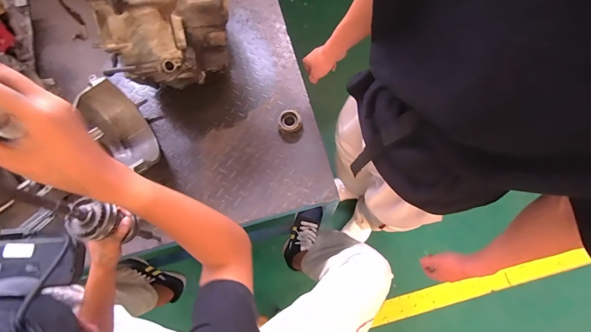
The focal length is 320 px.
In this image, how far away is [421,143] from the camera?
1.581ft

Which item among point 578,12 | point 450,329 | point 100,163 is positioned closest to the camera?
point 578,12

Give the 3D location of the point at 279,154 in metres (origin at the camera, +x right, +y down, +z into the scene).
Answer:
(-0.042, -0.032, 0.848)

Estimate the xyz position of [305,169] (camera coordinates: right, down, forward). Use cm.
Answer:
(2.5, 0.9, 82.9)

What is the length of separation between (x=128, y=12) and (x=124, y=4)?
0.02 metres

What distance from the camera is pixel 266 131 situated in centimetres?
87.9

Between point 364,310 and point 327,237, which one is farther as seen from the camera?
point 327,237

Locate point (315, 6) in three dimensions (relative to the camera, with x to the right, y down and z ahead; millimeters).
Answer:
(109, -871, 1730)

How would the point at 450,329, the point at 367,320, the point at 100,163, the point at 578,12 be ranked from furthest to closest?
the point at 450,329 > the point at 367,320 > the point at 100,163 > the point at 578,12

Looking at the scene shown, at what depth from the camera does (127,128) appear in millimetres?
874

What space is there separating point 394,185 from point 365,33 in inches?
11.86

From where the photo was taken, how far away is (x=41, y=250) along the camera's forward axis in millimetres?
323

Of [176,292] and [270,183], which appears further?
[176,292]

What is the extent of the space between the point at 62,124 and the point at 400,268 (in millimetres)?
1339

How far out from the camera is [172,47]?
0.70 meters

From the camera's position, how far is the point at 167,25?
68.4 cm

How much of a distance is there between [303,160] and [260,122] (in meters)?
0.17

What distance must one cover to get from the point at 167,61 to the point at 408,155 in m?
0.55

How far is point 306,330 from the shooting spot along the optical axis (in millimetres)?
764

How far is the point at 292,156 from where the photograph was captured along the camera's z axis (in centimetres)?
84.2

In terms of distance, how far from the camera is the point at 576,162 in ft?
0.84

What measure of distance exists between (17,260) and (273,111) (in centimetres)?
66.2

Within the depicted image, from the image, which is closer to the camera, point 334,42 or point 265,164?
point 334,42
